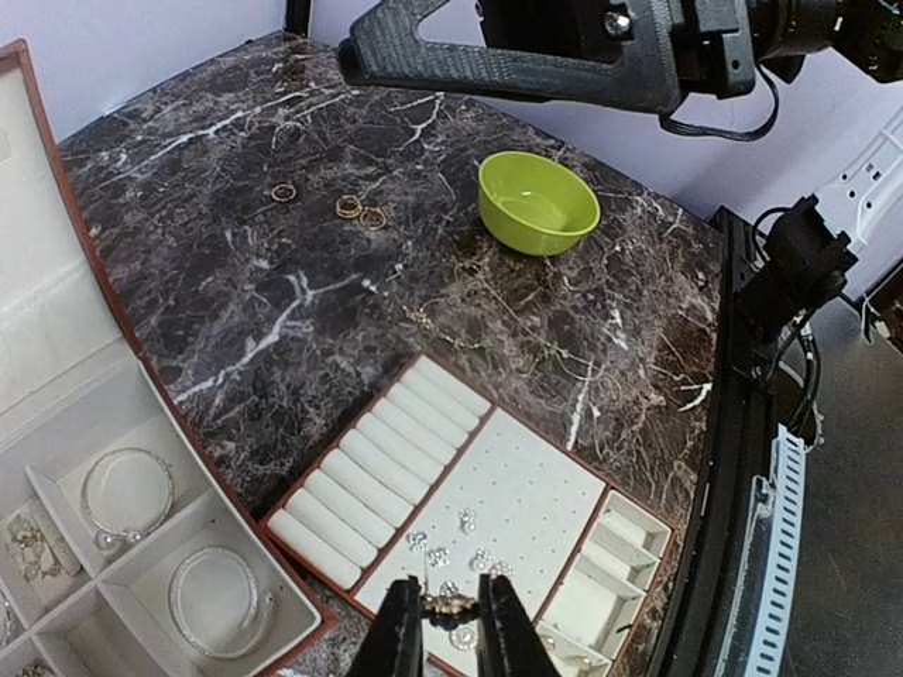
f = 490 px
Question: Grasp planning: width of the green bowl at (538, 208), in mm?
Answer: 106 mm

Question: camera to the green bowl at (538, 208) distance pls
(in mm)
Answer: 444 mm

